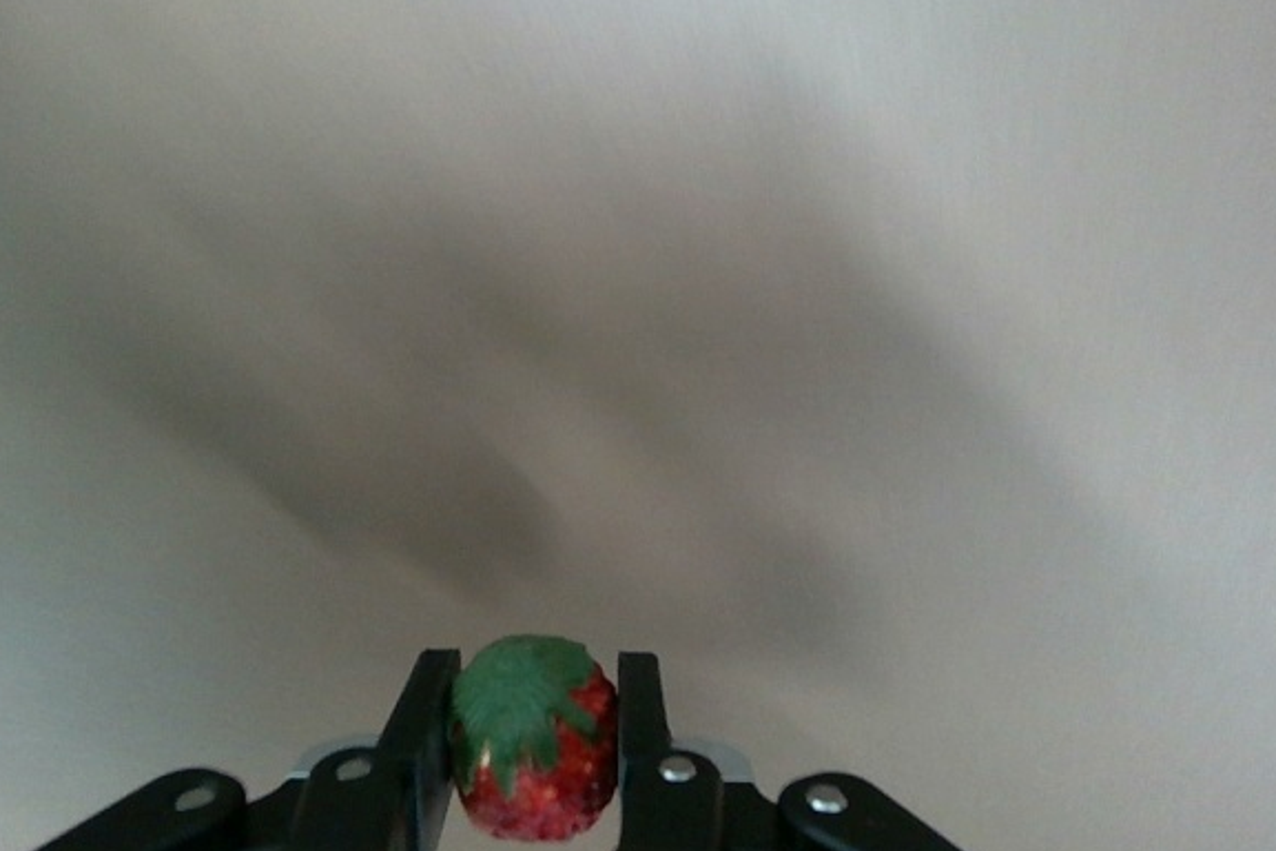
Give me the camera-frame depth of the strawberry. around 5.1 inches
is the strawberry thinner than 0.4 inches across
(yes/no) no
